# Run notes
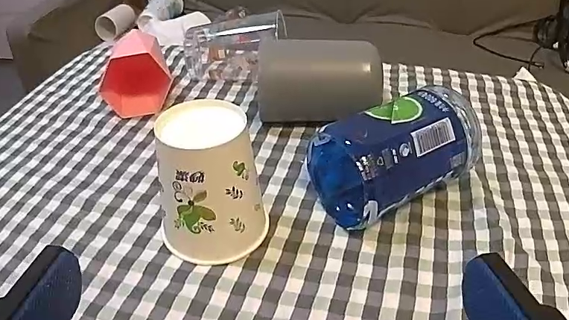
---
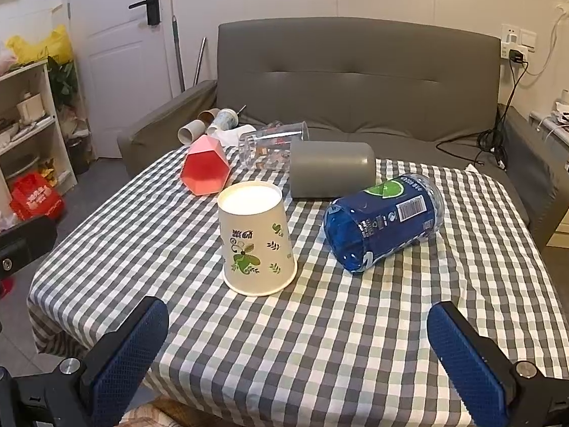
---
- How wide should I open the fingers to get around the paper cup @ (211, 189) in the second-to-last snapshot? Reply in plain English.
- To grasp the paper cup @ (211, 189) in the second-to-last snapshot, the gripper must open about 0.055 metres.
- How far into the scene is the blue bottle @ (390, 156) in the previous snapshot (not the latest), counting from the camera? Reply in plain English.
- In camera coordinates, the blue bottle @ (390, 156) in the previous snapshot (not the latest) has a depth of 0.263 metres.
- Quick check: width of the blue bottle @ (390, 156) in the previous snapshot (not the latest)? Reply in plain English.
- For the blue bottle @ (390, 156) in the previous snapshot (not the latest), the width is 0.063 metres.
